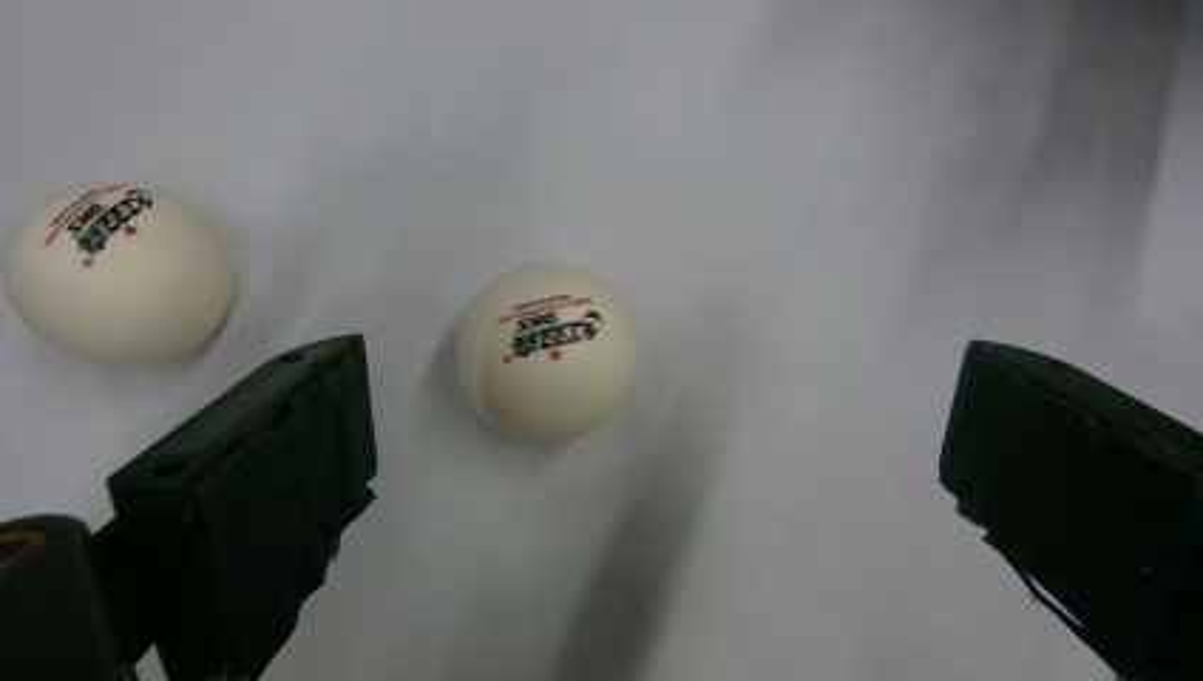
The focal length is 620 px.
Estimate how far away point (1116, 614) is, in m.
0.067
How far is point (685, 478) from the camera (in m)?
0.155
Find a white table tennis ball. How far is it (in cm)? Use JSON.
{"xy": [117, 265], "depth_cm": 11.9}
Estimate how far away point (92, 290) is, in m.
0.118
